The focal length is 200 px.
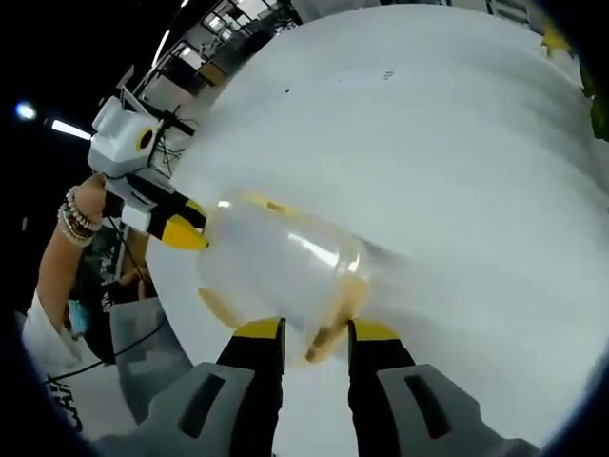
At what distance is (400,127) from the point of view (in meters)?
0.197

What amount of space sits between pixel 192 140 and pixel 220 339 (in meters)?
0.675

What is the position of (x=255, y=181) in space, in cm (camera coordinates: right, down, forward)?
(-8.8, -7.9, 29.9)

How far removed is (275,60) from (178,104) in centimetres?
582.5

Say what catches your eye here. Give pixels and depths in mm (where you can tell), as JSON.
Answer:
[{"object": "yellow latch", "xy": [335, 319], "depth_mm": 114}, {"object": "container", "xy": [275, 262]}]

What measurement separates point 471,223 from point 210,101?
4.530 m

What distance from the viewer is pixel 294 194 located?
9.80 inches

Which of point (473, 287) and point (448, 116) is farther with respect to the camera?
point (448, 116)

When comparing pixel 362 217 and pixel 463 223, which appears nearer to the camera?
pixel 463 223

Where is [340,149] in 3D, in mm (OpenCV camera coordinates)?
(34, -101, 231)

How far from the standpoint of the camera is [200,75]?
3320 mm

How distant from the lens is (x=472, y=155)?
0.147 meters

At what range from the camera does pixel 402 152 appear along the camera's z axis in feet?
0.619

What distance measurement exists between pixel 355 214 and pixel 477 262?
128 mm

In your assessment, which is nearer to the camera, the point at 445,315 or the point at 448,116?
the point at 445,315

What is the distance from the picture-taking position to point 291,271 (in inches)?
7.13

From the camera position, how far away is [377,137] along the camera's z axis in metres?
0.210

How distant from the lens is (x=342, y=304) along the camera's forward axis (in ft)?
0.382
